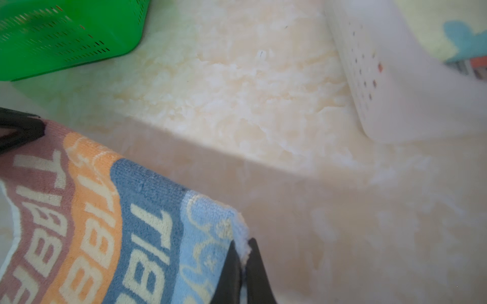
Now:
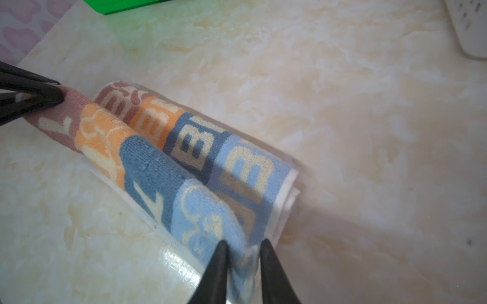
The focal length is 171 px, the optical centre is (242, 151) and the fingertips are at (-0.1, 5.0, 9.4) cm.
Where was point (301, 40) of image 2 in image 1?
[224, 118]
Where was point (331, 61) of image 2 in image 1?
[253, 143]
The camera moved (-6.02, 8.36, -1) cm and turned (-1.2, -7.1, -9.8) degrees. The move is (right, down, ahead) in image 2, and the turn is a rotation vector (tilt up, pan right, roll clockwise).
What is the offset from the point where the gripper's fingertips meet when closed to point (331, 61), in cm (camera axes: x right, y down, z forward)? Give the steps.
Match in image 1: (253, 143)
Lens distortion: small
Without the rotation = (253, 143) rotated by (1.2, 7.1, 9.8) degrees = (276, 143)
Parallax in y = 143 - 61 = 82 px
Pixels from centre = 143 - 151 = -8 px
Depth = (focal length × move down - pixels from centre × move ahead) / parallax = (171 × 8.36 - (-8) × (-1)) / 82 = (1429.56 - 8) / 82 = 1421.56 / 82 = 17.3 cm
Right of the camera ≈ 9.0 cm
Down from the camera ≈ -8.6 cm
Offset = (right, down, depth) - fingertips = (9.0, -8.6, 17.3) - (-0.1, 5.0, 9.4) = (9.1, -13.6, 7.9) cm
Between the fingers? no
